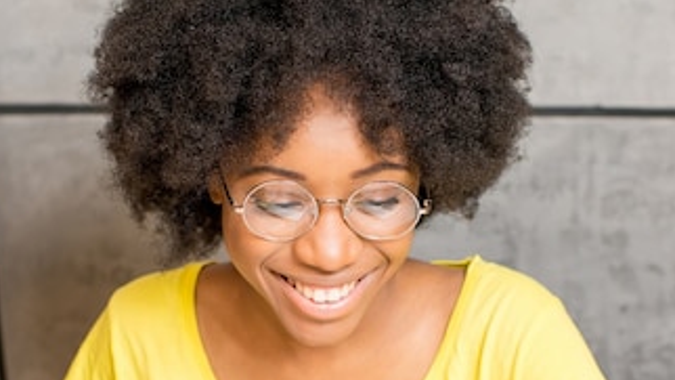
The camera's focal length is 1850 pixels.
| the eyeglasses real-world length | 0.14 m |
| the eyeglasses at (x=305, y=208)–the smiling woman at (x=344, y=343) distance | 0.15 m |
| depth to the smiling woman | 1.38 m |
